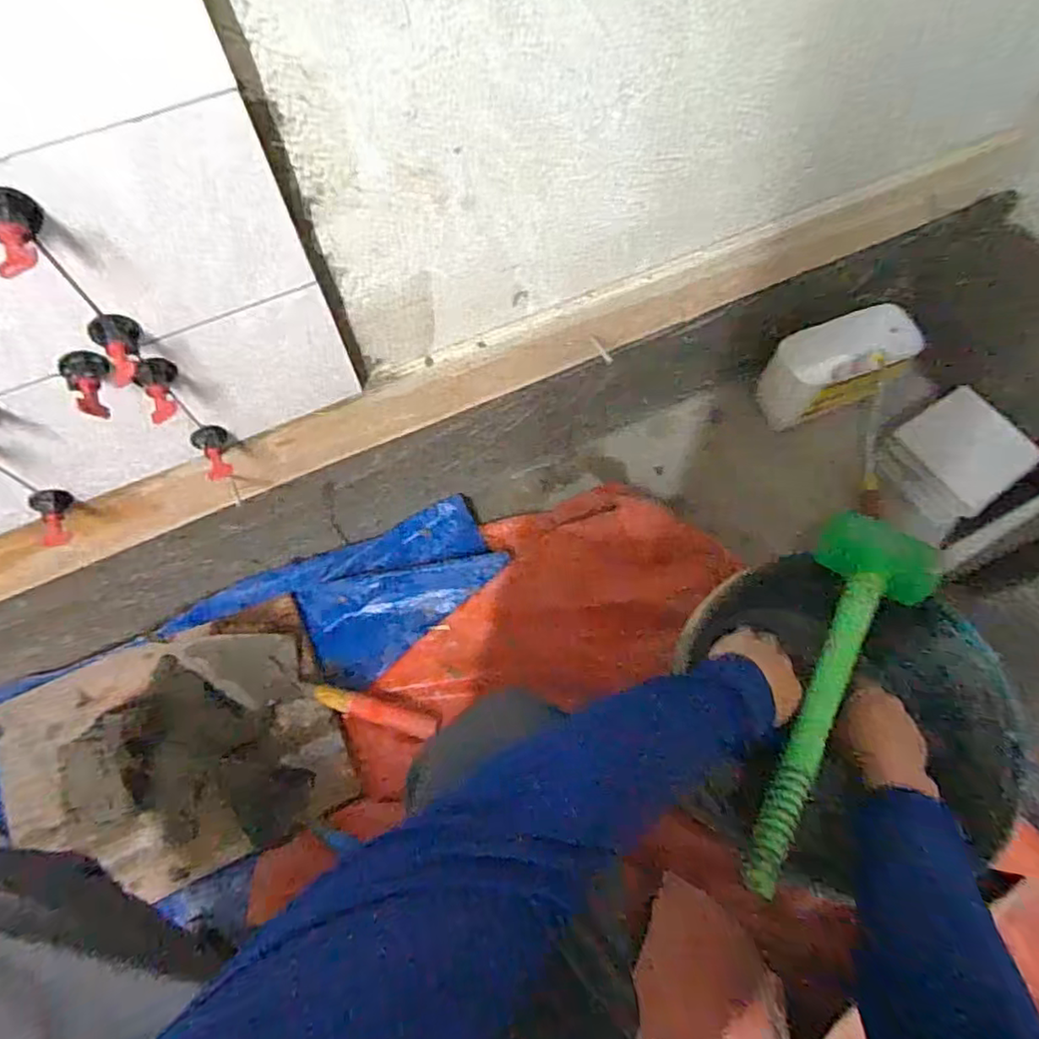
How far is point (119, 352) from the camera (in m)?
0.430
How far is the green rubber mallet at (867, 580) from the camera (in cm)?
54.1
